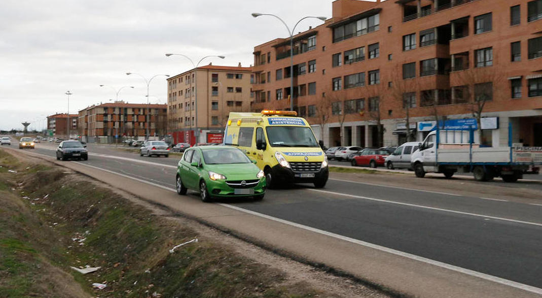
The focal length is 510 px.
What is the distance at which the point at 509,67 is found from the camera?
4112 centimetres

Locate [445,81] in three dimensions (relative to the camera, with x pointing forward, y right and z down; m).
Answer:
(48.28, 16.32, -6.32)

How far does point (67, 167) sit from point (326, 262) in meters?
24.5

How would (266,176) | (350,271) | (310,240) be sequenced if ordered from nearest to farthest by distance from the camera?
1. (350,271)
2. (310,240)
3. (266,176)

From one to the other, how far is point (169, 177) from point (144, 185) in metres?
4.11

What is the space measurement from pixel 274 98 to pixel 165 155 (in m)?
32.2

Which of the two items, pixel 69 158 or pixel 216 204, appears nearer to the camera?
pixel 216 204

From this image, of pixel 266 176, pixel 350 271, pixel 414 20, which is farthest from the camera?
pixel 414 20

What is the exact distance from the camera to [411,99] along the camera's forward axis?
51.6 m

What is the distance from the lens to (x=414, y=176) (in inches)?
997

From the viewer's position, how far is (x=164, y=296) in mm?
7042

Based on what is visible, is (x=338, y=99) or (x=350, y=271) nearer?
(x=350, y=271)

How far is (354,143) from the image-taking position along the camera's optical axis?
61706 millimetres

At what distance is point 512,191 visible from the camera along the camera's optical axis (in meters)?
16.7

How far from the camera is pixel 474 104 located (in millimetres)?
42051

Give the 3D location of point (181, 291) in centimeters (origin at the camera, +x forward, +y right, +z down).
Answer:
(687, -120, 192)

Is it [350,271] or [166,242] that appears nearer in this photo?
[350,271]

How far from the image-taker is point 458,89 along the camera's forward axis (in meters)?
45.3

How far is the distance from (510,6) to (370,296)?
137ft

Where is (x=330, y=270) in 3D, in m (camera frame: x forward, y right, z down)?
(6.44, 0.74, 1.52)

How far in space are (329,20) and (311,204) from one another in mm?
56033

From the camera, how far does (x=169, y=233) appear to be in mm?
9289

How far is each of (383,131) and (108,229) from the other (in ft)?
153
